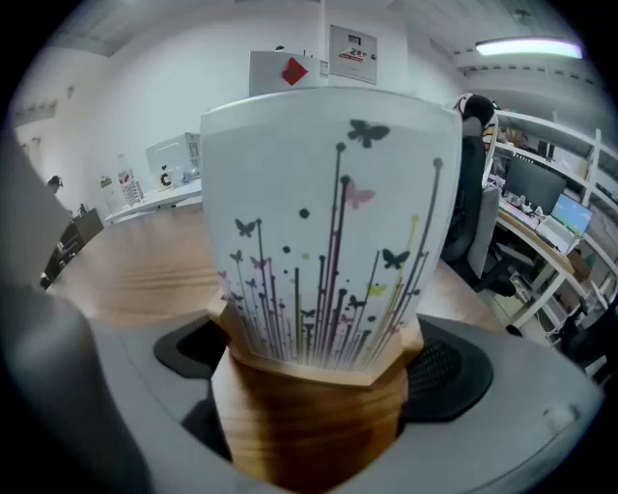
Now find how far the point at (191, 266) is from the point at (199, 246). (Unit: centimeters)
I get 5.2 cm.
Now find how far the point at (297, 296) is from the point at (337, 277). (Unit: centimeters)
I get 2.4 cm.
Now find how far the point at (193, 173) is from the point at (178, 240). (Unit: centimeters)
I get 65.6 cm.
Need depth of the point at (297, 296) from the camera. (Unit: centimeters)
Estimated at 7.5 cm.
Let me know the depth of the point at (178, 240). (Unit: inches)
That's 8.5 in.
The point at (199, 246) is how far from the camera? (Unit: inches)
Depth: 7.9 in.
